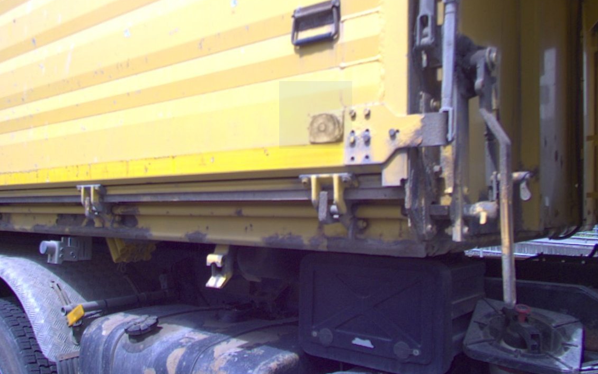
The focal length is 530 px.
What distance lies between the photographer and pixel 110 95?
188 cm

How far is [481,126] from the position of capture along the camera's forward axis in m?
1.36

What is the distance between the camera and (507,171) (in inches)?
50.3

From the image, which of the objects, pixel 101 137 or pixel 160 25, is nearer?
pixel 160 25

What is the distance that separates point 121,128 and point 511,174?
1293 millimetres

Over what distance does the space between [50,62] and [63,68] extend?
107 mm

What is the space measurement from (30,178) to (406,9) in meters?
1.56

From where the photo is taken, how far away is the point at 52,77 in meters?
1.60

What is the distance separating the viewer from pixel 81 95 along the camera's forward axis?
196cm

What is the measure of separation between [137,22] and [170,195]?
1.59ft

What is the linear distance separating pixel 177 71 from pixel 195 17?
0.16 metres

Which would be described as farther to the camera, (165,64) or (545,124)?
(165,64)

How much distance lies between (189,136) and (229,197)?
19.0 inches

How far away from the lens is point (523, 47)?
1.30 metres

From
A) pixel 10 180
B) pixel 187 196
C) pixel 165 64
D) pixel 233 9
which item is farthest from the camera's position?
pixel 10 180

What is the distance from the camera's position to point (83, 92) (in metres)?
1.95

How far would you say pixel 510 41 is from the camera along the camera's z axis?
132 centimetres

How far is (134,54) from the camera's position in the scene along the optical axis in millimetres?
1855

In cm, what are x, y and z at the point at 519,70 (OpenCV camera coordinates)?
(50, -26, 129)

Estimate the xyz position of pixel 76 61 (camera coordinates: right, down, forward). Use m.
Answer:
(-0.66, -0.36, 1.51)

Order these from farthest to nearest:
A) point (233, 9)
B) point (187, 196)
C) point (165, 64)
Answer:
point (165, 64) → point (187, 196) → point (233, 9)

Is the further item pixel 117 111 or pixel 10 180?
pixel 10 180

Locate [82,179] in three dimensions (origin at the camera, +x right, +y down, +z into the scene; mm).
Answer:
(-795, -28, 1868)
